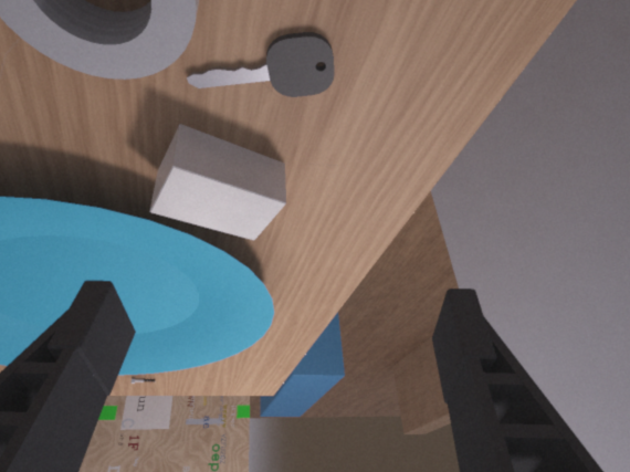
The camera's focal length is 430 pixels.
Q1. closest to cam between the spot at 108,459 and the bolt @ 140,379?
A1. The bolt @ 140,379

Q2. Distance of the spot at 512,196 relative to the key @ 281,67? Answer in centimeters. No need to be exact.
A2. 57 centimetres

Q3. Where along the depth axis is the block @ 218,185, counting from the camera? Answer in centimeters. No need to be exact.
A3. 18 centimetres

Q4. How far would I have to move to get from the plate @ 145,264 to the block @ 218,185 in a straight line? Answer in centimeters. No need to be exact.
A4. 11 centimetres

